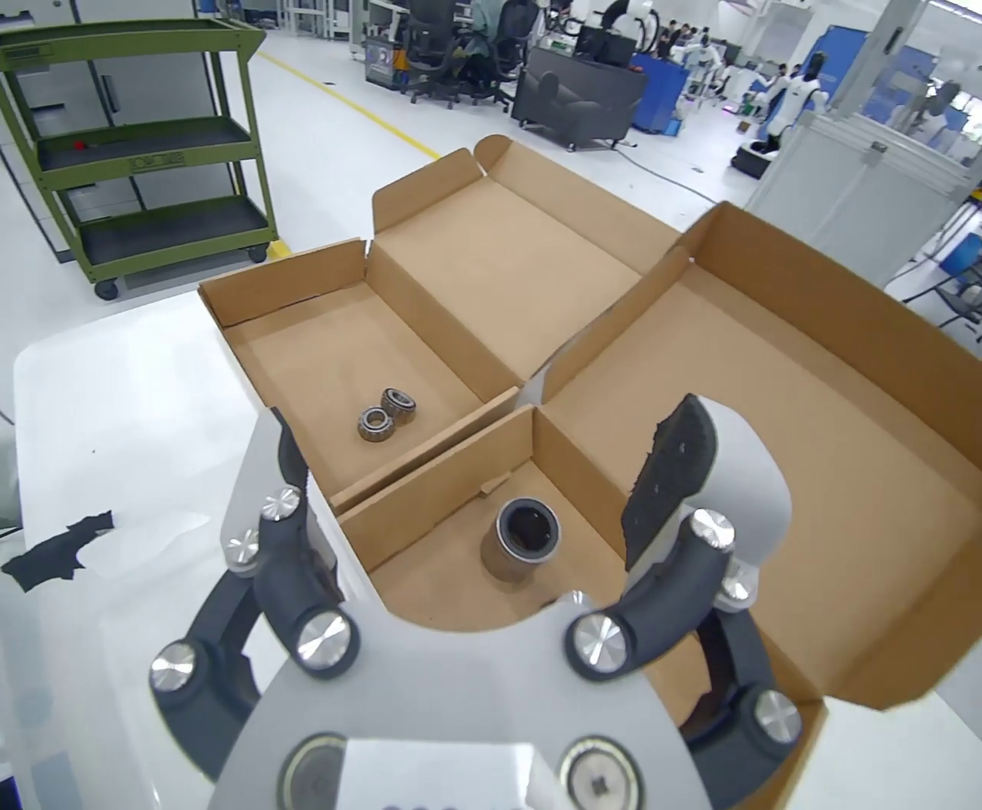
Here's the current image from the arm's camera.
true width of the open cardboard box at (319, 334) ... 0.21 metres
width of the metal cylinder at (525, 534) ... 0.05 metres
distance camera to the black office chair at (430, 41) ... 2.95 metres
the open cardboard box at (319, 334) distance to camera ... 0.46 metres
